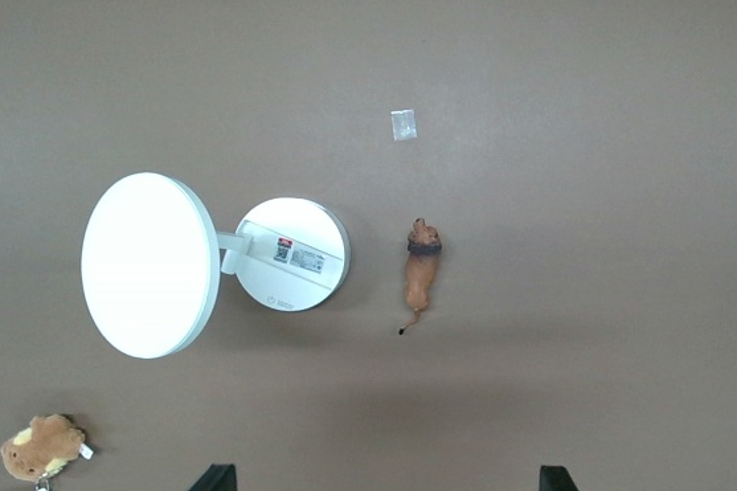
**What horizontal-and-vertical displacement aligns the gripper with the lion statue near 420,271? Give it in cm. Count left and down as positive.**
[-1, -4]

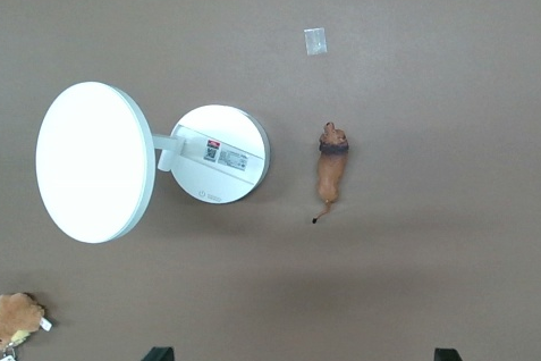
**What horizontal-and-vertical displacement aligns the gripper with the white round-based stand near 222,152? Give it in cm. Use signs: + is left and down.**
[+12, -8]

